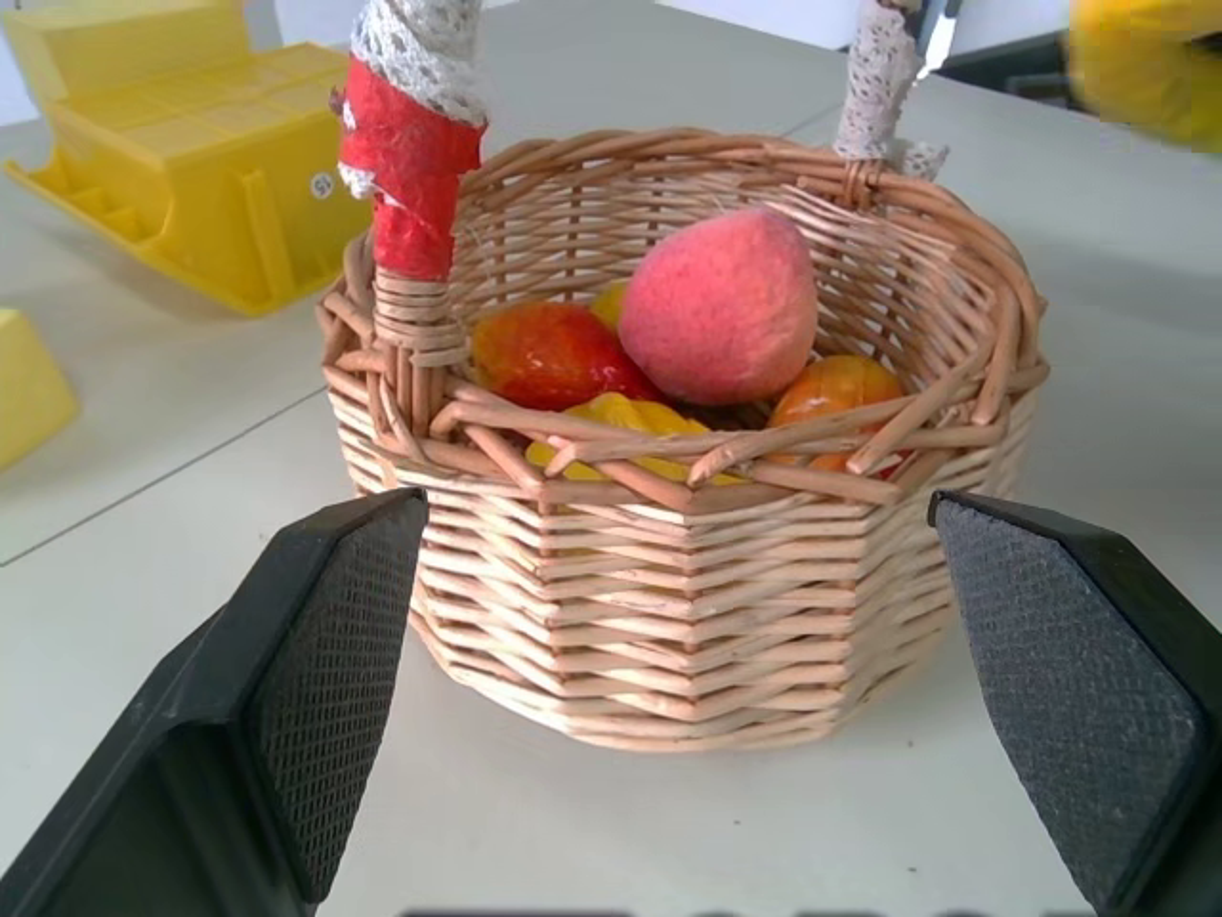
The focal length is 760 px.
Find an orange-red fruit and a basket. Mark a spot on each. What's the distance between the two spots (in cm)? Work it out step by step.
Orange-red fruit: pixel (718, 319), depth ≈ 22.7 cm
Basket: pixel (638, 610), depth ≈ 16.3 cm
Offset across the image ≈ 7.9 cm
Depth offset = 22.7 - 16.3 = 6.4 cm
Distance = √(offset across the image² + depth offset²) = √(7.9² + 6.4²) = 10.2 cm
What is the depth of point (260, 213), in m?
0.34
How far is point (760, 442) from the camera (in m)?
0.14
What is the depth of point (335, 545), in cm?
7.6
